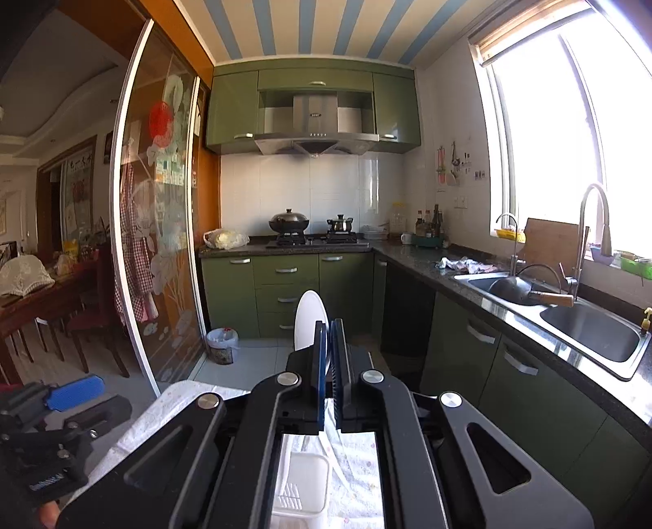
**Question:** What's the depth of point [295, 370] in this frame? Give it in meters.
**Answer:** 0.09 m.

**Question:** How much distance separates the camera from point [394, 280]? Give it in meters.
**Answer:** 1.41 m.

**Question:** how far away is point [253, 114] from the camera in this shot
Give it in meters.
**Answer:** 1.65 m.

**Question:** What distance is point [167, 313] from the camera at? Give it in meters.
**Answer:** 1.23 m.

